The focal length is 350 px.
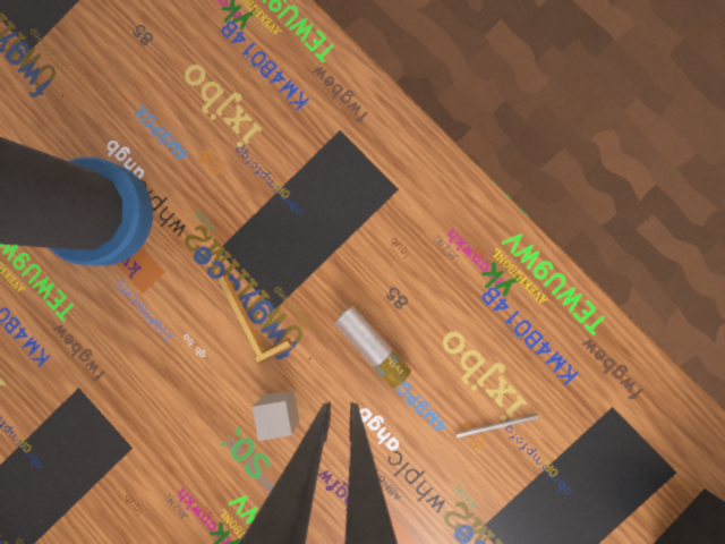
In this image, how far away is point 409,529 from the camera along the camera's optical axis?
29.0 cm

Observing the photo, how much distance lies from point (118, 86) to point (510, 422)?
0.438 metres

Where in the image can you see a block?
(275, 415)

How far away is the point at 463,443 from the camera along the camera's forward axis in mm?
288

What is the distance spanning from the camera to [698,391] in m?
0.279

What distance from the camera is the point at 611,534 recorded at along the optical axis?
28.1 cm

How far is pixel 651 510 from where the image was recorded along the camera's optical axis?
28.0cm

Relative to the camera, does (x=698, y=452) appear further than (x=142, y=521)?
No

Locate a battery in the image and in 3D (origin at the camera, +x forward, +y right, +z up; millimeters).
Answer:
(373, 347), at (272, 8, -58)

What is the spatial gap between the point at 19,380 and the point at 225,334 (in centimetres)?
19.0

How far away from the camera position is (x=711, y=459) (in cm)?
27.8

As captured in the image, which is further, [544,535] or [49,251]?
[49,251]

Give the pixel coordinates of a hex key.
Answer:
(248,326)

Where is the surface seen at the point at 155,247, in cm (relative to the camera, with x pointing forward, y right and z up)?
(30.3, -17.9, 2.1)

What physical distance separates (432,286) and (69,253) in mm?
299

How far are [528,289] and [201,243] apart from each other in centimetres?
27.8

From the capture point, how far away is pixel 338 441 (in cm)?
29.3

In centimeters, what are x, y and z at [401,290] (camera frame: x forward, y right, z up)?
(29.2, 3.3, -1.6)

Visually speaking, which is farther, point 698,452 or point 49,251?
point 49,251

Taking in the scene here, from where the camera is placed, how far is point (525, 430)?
28.6cm
